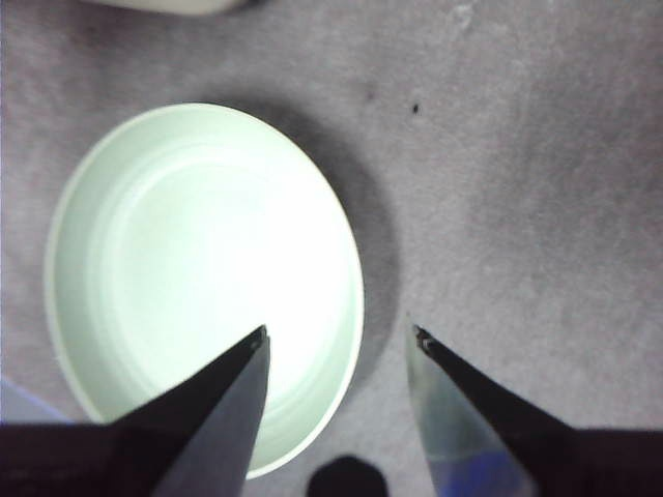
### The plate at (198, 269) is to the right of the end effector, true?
No.

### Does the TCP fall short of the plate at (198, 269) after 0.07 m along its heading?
Yes.

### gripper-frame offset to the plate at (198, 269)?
Left: 0.083 m / down: 0.040 m / forward: 0.137 m.

